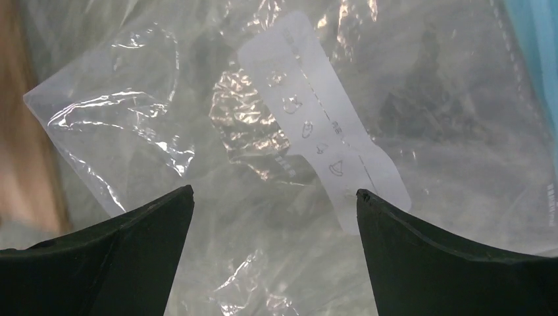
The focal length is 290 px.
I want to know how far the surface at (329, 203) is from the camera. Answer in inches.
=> Estimated at 9 inches.
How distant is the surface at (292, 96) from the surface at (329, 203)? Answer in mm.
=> Roughly 88 millimetres.
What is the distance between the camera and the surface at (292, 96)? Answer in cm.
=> It's 21 centimetres away.
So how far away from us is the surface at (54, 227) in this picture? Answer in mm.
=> It's about 368 millimetres away.
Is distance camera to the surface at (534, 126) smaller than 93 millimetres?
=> Nope
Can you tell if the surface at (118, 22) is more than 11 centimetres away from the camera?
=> Yep
